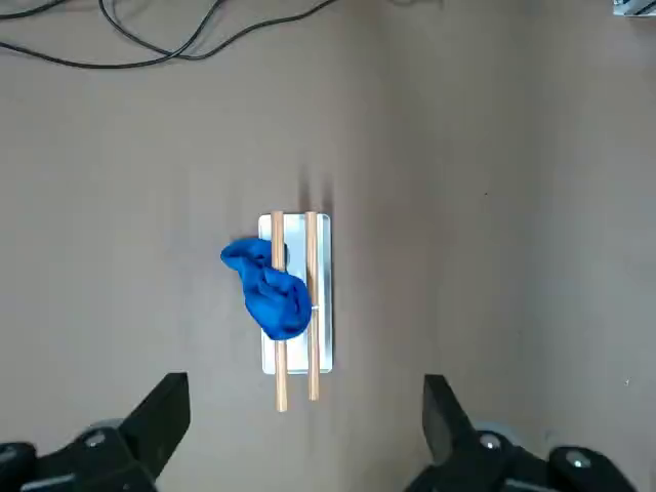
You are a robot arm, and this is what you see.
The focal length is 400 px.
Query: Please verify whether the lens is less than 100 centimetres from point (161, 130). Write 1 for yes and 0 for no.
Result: 1
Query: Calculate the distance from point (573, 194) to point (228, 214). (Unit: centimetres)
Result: 52.9
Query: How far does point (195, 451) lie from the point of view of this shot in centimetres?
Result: 60.8
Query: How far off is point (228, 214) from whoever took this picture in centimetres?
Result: 59.1
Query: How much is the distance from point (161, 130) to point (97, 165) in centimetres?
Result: 10.7
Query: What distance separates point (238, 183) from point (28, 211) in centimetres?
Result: 31.1
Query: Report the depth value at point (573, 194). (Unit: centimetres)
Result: 60.9
